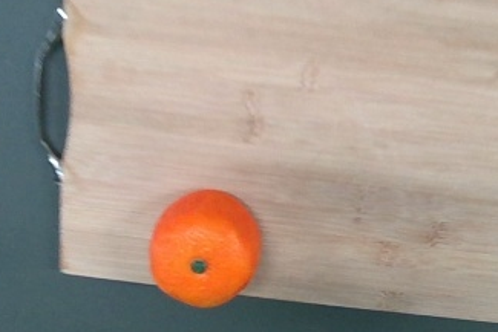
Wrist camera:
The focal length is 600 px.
If someone claimed the board at x=333, y=98 is larger than the orange at x=206, y=247, would they be in error? Answer: no
Would the claim that the board at x=333, y=98 is larger than the orange at x=206, y=247 be incorrect for the real objects? Answer: no
